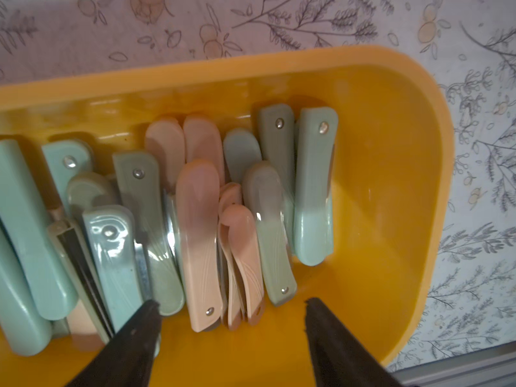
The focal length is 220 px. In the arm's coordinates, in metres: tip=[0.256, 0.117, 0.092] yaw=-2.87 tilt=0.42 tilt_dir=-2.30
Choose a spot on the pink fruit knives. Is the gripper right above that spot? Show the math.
Pink fruit knives: at (197, 234)
Where the gripper would land: (209, 266)
Error right in the image: about -0.007 m
Error up in the image: about 0.020 m
Image right, in the arm's axes = (cos(yaw), sin(yaw)) = (cos(-2.87), sin(-2.87)) = (-0.963, -0.268)
Image up, in the arm's axes = (-sin(yaw), cos(yaw)) = (0.268, -0.963)
Move = error right * image right + error up * image up = -0.007 * (-0.963, -0.268) + 0.020 * (0.268, -0.963) = (0.012, -0.017) m
Goal = tip + move = (0.256, 0.117) + (0.012, -0.017) = (0.268, 0.100) m
Distance to move = sqrt(0.012^2 + (-0.017)^2) = 0.021 m
Lined up (within 0.02 m)? 0.021 >= 0.02, so no
